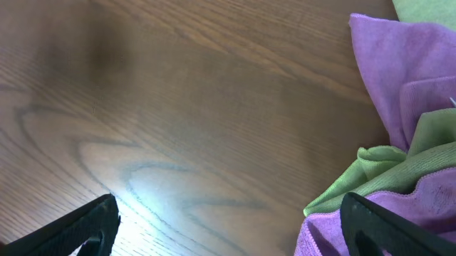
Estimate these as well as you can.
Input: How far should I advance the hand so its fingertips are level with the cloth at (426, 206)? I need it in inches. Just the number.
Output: 3.9
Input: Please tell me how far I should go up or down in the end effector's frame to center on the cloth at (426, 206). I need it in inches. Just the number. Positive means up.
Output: -3.6
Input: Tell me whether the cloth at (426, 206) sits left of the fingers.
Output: no
